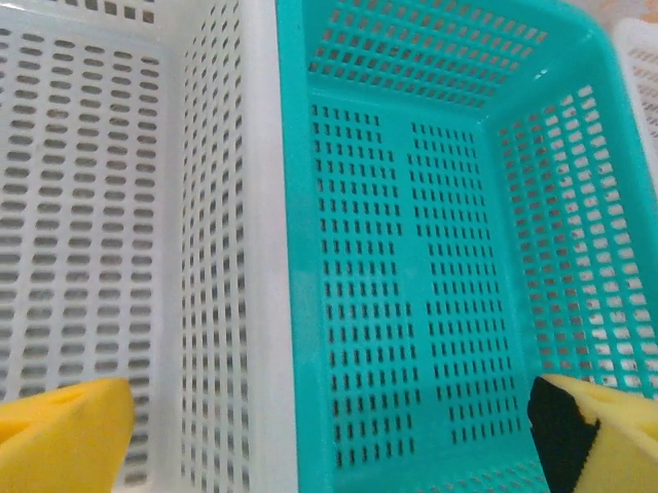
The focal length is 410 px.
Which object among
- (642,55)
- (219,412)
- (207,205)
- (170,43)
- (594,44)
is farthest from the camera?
(642,55)

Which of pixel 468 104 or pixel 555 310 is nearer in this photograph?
pixel 555 310

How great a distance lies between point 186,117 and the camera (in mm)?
240

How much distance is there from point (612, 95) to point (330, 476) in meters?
0.316

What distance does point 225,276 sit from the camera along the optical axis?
6.91 inches

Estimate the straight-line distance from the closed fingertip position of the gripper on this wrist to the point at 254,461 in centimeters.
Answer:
6.7

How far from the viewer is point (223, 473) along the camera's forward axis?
162 millimetres

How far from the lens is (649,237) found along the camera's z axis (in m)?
0.265

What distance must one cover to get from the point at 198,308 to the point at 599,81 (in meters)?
0.321

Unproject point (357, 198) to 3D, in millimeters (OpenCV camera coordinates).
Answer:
(25, -36, 299)

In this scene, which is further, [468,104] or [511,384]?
[468,104]

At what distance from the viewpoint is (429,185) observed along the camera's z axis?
1.080 ft

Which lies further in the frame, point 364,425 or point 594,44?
point 594,44

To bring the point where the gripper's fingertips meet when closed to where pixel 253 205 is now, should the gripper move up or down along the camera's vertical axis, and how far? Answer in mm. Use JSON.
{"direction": "up", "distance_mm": 51}

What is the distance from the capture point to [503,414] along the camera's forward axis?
0.306 meters

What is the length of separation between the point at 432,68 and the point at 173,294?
249 mm

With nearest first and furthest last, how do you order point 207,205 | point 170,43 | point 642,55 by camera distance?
point 207,205 < point 170,43 < point 642,55

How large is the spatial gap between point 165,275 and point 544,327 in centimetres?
28.1

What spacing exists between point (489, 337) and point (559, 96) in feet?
0.654

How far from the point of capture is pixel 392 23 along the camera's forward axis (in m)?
0.270

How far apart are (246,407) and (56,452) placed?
85 mm

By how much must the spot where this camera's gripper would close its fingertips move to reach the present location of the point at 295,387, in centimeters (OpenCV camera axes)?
(-1.2, 1.7, 5.4)

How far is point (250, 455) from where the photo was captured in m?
0.143

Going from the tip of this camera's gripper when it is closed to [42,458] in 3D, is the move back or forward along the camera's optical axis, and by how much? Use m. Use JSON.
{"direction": "back", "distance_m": 0.026}

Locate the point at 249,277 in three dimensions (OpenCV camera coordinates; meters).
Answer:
(-0.029, 0.012, 0.157)

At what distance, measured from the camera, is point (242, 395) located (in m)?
0.154

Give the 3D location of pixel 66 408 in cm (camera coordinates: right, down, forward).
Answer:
(-4.8, 3.0, 7.5)
